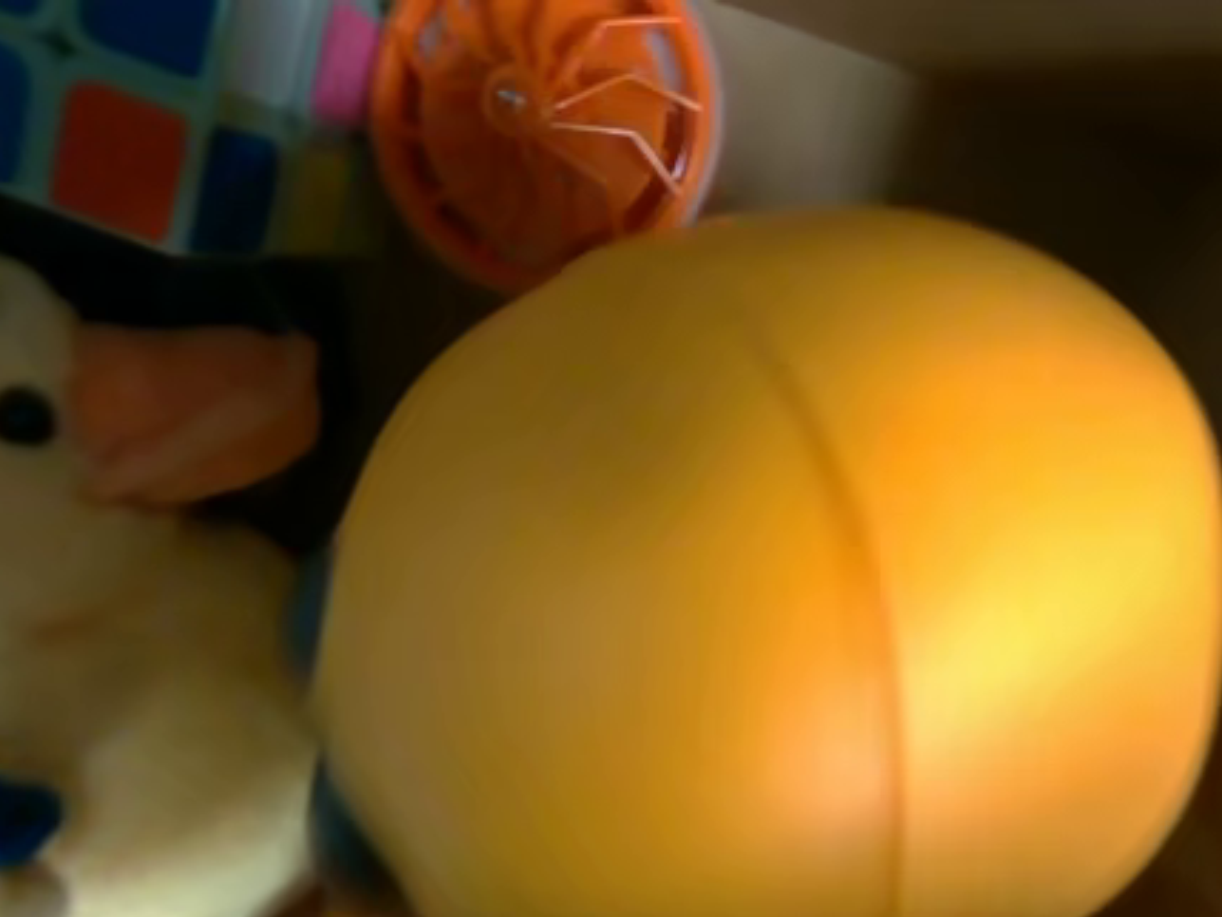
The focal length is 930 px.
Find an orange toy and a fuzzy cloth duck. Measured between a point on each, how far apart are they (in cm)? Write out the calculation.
Orange toy: pixel (542, 123), depth ≈ 13.4 cm
Fuzzy cloth duck: pixel (49, 744), depth ≈ 10.7 cm
Offset in the image plane ≈ 9.9 cm
Depth offset = 13.4 - 10.7 = 2.7 cm
Straight-line distance = √(offset in the image plane² + depth offset²) = √(9.9² + 2.7²) = 10.3 cm
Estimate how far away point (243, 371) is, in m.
0.120
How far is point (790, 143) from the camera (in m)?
0.148
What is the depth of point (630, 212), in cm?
13.7
